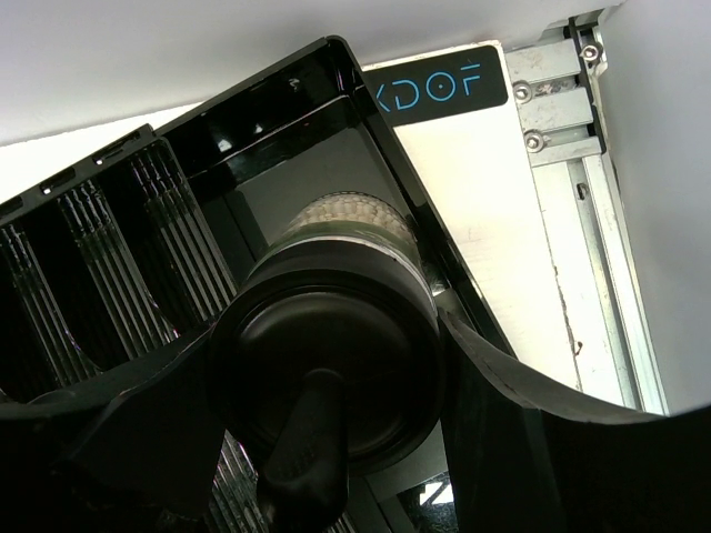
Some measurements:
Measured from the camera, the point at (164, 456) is 3.4in away.
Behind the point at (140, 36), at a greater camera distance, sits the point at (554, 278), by 1.7in.
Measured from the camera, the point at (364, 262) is 4.1in away.
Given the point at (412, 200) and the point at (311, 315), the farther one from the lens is the point at (412, 200).
